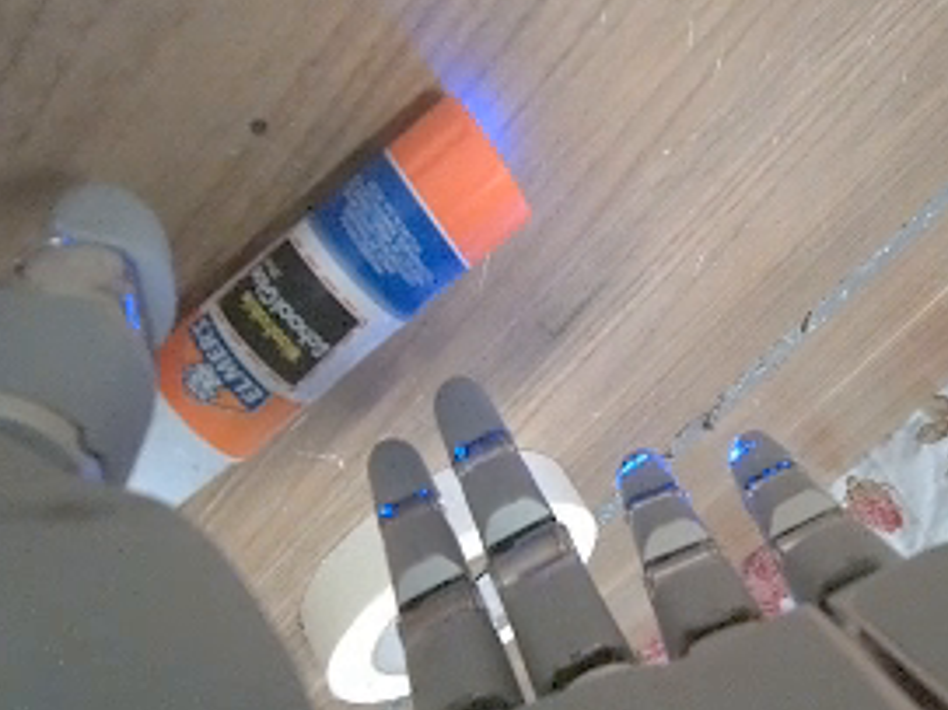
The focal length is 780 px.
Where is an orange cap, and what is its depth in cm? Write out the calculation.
Location: (449, 162)
Endpoints: (424, 205), (497, 152)
Apparent size = sqrt((497 - 424)^2 + (205 - 152)^2) = 90 px
Actual size ≈ 1.7 cm
Depth = focal length * actual size / apparent size = 780 * 1.7 / 90 = 14.7 cm
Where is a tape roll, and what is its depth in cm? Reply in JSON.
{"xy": [351, 617], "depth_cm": 25.5}
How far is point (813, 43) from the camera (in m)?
0.212
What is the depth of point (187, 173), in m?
0.141
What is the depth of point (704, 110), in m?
0.208
